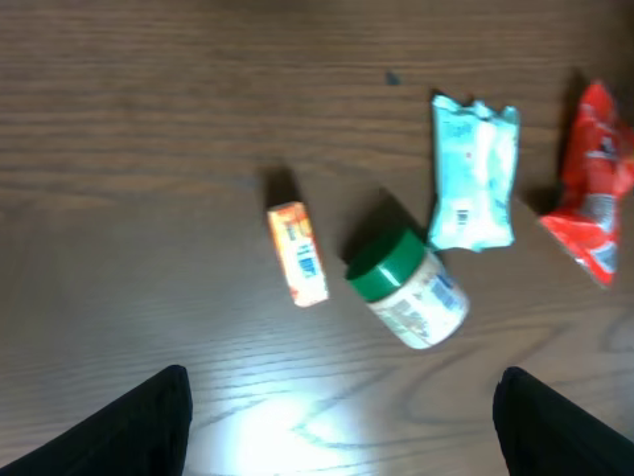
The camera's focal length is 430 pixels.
How much more forward travel do the fingers need to be level with the green-lidded jar in cm? -> To be level with the green-lidded jar, the gripper must still advance 20.2 cm.
how far is the orange box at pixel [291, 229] in front of gripper along the direction its pointing
Give it in cm. -> The approach depth from the fingertips to the orange box is about 20.8 cm.
Is the gripper pointing at the orange box tightly enough, meaning within 2.9 cm? -> No.
side-to-side offset of the packet at pixel [476, 132] from fingertips
Give it in cm. -> The left/right gap between the gripper fingers and the packet at pixel [476, 132] measures 11.7 cm to the right.
How far left or right of the fingertips is the green-lidded jar in cm? -> Relative to the jaws, the side-to-side position of the green-lidded jar is 4.2 cm to the right.
How far is the packet at pixel [476, 132] in front of your fingers, counting only the direction they point in cm? -> The approach-axis offset between the TCP and the packet at pixel [476, 132] is 30.1 cm.
